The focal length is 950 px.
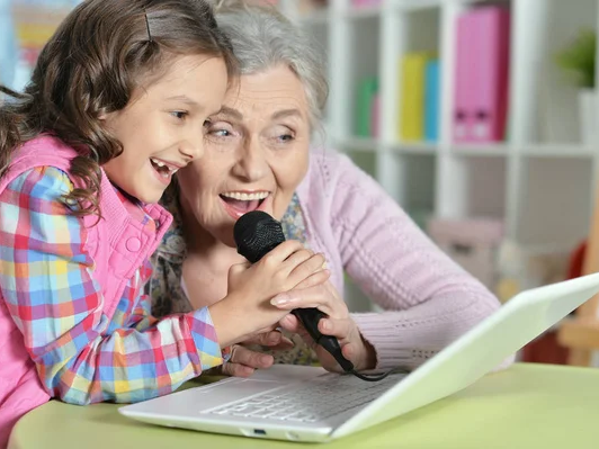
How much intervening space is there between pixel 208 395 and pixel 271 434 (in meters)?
0.18

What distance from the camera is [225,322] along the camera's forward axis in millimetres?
1078

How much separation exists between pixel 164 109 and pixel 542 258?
2.12m

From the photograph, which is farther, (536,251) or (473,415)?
(536,251)

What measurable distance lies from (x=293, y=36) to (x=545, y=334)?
1933mm

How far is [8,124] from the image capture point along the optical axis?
44.0 inches

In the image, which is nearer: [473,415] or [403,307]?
[473,415]

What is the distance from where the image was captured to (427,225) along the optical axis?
12.1 ft

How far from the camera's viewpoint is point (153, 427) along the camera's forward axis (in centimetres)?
100

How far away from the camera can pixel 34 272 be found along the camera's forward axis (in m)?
1.01

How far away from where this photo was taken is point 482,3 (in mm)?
3550

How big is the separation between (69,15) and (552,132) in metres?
2.27

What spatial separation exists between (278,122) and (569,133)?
6.54 feet

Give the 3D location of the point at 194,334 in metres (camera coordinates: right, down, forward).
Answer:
(-0.12, 0.13, 1.08)

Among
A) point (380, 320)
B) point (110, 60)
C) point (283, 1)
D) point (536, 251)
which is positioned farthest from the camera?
point (283, 1)

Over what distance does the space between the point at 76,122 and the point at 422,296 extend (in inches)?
25.9

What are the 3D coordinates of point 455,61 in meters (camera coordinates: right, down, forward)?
(0.56, -0.58, 3.40)

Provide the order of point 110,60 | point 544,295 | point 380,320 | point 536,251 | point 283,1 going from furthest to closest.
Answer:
point 283,1 → point 536,251 → point 380,320 → point 110,60 → point 544,295

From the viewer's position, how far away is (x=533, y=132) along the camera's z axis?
10.6 feet

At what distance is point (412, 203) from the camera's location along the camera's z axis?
4.09 meters

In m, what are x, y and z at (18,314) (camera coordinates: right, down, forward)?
(-0.30, 0.10, 1.03)

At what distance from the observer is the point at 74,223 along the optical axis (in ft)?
3.39

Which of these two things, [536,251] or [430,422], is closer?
[430,422]
